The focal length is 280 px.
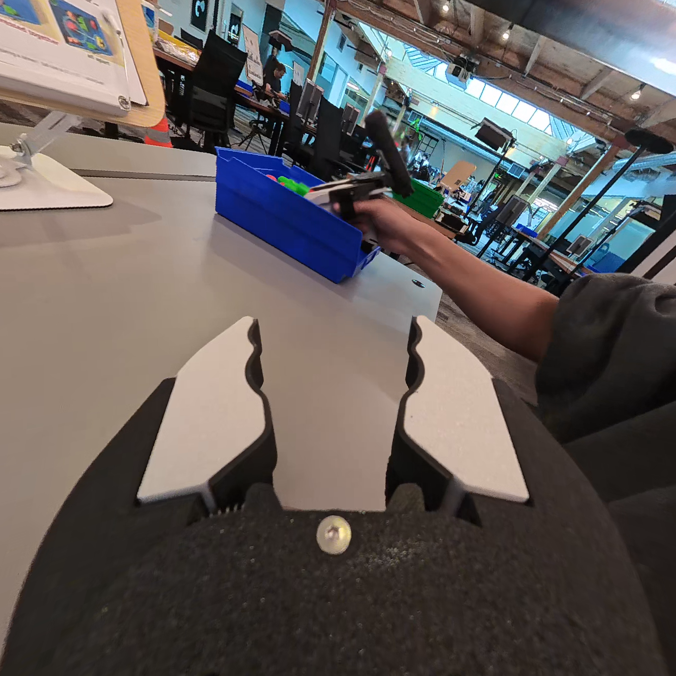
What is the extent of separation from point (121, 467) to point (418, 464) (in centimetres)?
6.8

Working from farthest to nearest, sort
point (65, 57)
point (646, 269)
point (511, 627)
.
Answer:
point (646, 269) > point (65, 57) > point (511, 627)

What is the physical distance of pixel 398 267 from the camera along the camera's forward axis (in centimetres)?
72.3

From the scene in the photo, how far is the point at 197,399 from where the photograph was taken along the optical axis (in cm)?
8.1

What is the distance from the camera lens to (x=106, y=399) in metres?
0.203

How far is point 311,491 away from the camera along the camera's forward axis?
212mm

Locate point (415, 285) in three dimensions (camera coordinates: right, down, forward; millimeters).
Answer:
(182, -124, 669)

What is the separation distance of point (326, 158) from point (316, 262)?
192.4 cm

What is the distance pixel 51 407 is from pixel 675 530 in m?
0.420

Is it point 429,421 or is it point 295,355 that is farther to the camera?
point 295,355

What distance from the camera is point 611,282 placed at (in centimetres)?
37.7

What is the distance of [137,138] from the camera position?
107.65 inches

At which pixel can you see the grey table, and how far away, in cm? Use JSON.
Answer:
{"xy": [128, 285], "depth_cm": 29.4}

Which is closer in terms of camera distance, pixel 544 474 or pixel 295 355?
pixel 544 474

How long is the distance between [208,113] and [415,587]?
3.460 meters

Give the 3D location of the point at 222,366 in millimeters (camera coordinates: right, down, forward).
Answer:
(-38, 9, 93)

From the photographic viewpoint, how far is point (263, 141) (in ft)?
15.488

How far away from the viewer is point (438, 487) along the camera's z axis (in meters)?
0.065
